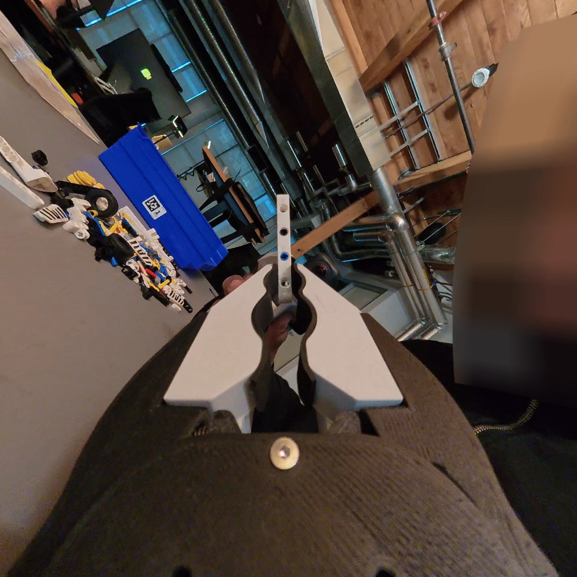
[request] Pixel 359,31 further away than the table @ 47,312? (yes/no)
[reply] Yes
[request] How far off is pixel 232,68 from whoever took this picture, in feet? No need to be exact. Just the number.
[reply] 15
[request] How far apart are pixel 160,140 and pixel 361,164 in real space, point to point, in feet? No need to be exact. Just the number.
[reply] 10
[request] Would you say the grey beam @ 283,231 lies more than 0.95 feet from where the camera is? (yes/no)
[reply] No
